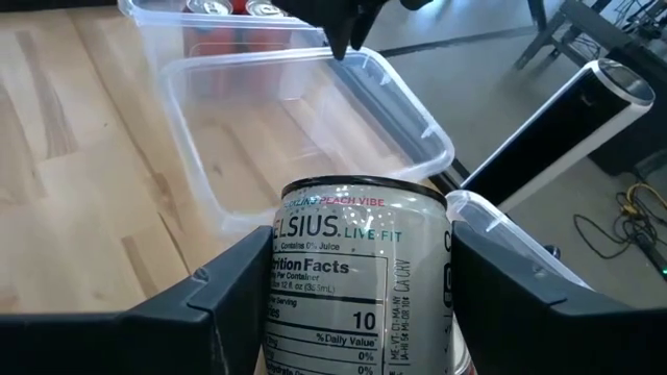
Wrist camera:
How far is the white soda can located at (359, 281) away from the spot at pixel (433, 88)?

~234.8 cm

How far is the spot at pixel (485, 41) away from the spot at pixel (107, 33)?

~302.2 cm

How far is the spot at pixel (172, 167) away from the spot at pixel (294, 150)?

~16.0 cm

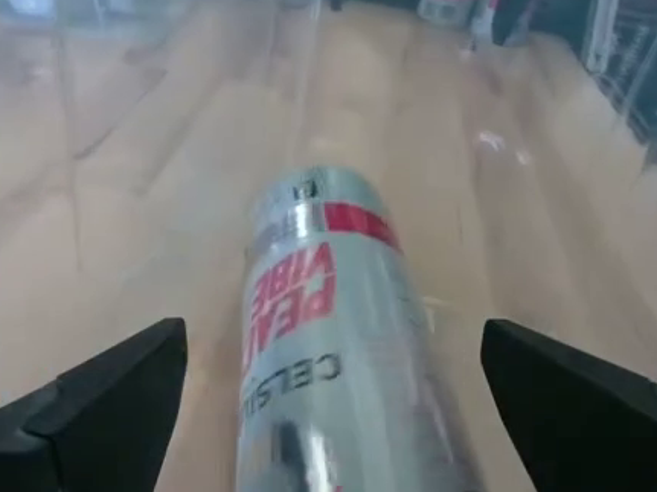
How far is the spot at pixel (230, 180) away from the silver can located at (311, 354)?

~17.7 cm

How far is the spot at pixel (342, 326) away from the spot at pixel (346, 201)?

~5.6 cm

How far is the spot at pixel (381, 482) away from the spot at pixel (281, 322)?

~4.8 cm

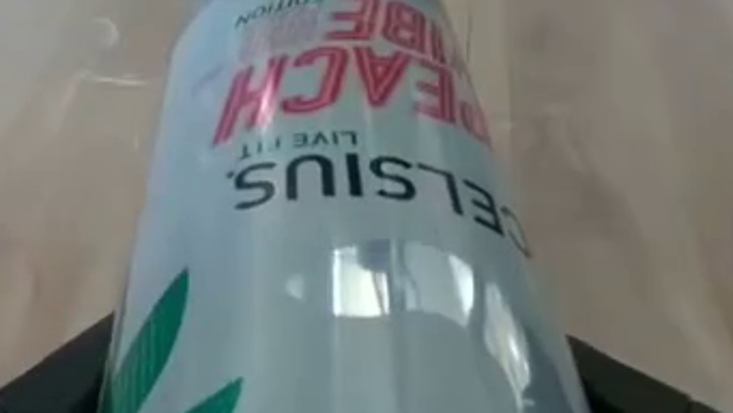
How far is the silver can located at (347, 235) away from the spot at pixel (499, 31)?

~15.9 cm

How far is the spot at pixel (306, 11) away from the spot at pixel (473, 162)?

~3.3 cm

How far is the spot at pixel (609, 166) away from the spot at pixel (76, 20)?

~14.8 cm

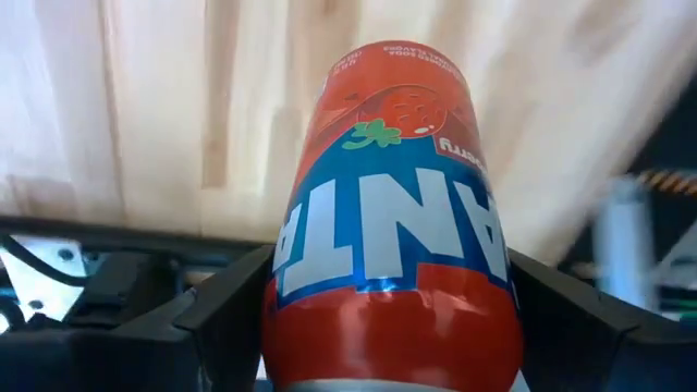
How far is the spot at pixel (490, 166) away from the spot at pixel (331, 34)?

~15.1 cm

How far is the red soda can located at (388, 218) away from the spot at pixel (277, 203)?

~20.6 cm

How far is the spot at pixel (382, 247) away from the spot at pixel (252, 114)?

~18.8 cm

